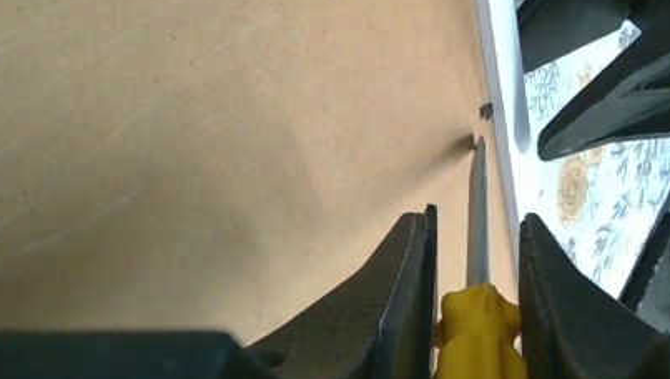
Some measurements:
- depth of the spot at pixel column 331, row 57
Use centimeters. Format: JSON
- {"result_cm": 16.7}
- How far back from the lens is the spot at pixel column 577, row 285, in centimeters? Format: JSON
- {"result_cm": 9.6}
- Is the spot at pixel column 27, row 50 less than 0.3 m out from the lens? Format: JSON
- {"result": true}
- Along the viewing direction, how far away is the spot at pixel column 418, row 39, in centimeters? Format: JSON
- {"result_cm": 19.3}
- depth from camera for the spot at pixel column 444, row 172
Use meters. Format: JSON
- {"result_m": 0.211}
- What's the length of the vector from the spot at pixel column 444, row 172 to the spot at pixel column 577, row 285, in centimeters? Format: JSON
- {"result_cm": 11.6}
